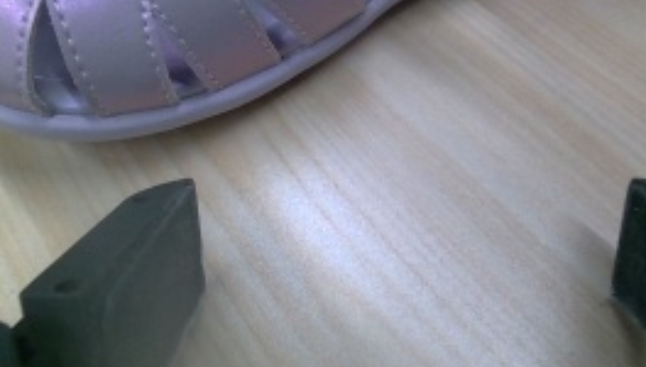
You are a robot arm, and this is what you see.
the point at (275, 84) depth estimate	116 mm
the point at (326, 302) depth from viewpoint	101 mm
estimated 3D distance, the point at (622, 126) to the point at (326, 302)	76 mm
